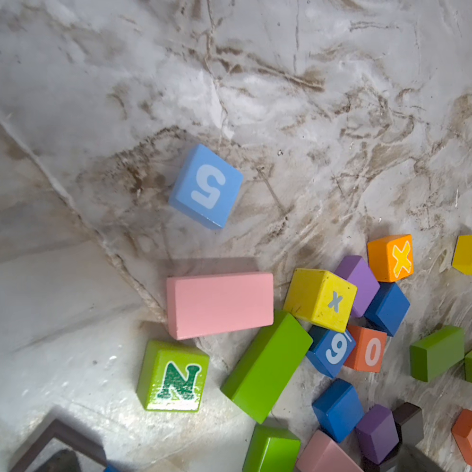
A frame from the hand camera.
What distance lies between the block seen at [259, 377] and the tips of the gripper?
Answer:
10 centimetres away.
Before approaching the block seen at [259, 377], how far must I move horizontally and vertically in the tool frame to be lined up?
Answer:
Shift 1 centimetre to the right and 5 centimetres down.
